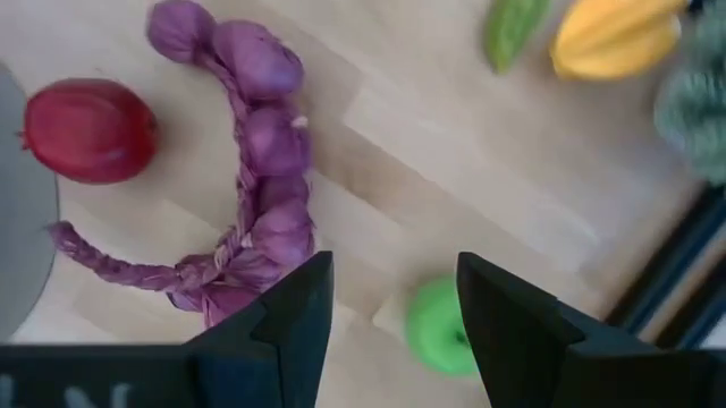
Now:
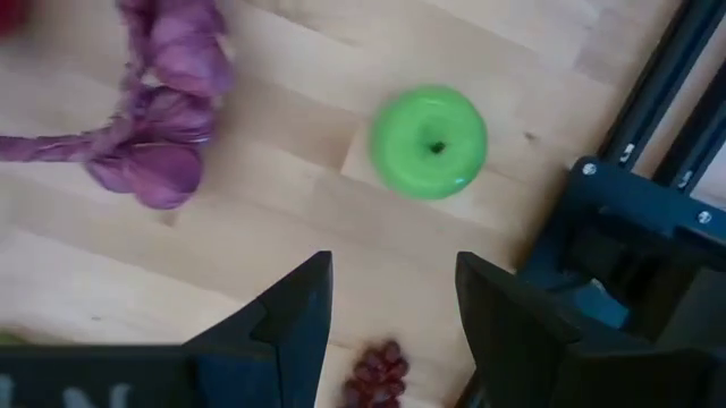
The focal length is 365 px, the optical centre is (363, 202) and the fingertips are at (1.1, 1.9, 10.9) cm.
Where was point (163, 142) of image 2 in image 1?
[237, 284]
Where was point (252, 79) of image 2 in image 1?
[324, 241]
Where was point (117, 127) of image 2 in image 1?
[208, 271]
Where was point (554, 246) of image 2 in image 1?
out of view
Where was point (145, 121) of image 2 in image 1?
[229, 268]
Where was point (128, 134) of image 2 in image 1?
[214, 277]
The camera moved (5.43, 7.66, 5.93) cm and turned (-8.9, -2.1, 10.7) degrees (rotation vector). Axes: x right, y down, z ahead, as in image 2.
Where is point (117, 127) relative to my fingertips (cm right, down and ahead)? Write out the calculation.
In image 1: (208, 271)
Lens distortion: small
Without the rotation = (208, 271) rotated by (8.9, 2.1, -10.7) degrees = (236, 238)
Shift in x = 236 - 117 = 119 px
Pixels from centre = 236 - 363 = -127 px
Depth = (focal length · move right - pixels from centre · move ahead) / shift = (365 · 5.43 - (-127) · 5.93) / 119 = (1981.95 - (-753.11)) / 119 = 2735.06 / 119 = 23.0 cm
Right of the camera ≈ -15.8 cm
Down from the camera ≈ -4.8 cm
Offset = (right, down, depth) - fingertips = (-15.8, -4.8, 23.0) - (1.1, 1.9, 10.9) = (-16.9, -6.7, 12.1) cm
If I closed now, would that point be between the fingertips? no
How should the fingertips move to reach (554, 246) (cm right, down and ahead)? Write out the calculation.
In image 1: out of view, so can't triangulate
Depth by eye ≈ 28.6 cm
Right of the camera = (x - centre x) · depth / focal length = (554 - 363) · 28.6 / 365 = 15.0 cm
Down from the camera = (y - centre y) · depth / focal length = (246 - 202) · 28.6 / 365 = 3.4 cm
Offset = (right, down, depth) - fingertips = (15.0, 3.4, 28.6) - (1.1, 1.9, 10.9) = (13.9, 1.5, 17.7) cm
If I closed now, would that point be between the fingertips? no
